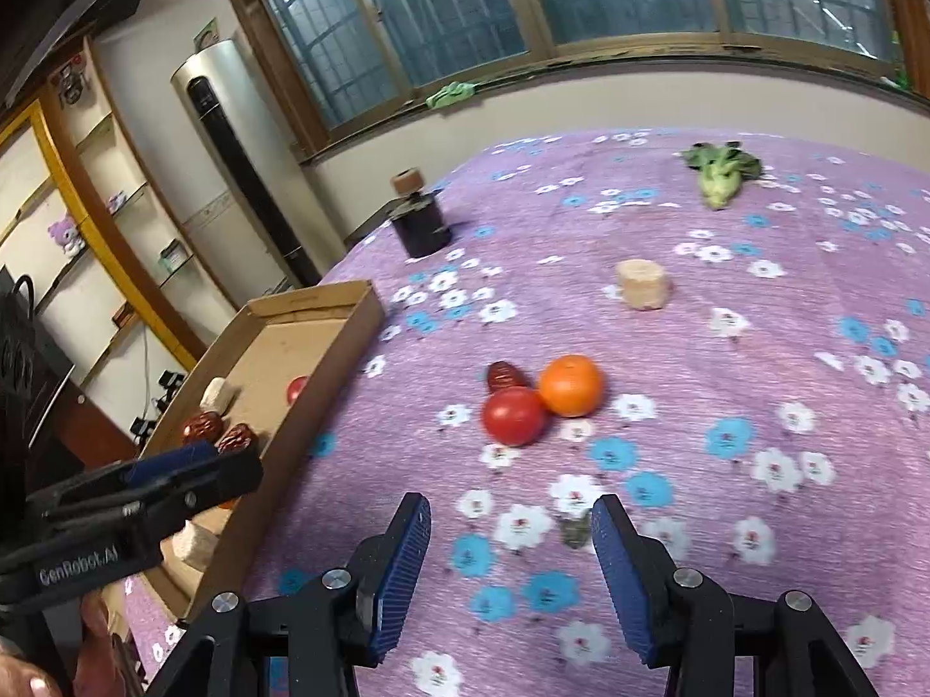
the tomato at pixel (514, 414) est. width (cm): 3.2
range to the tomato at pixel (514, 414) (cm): 19.2
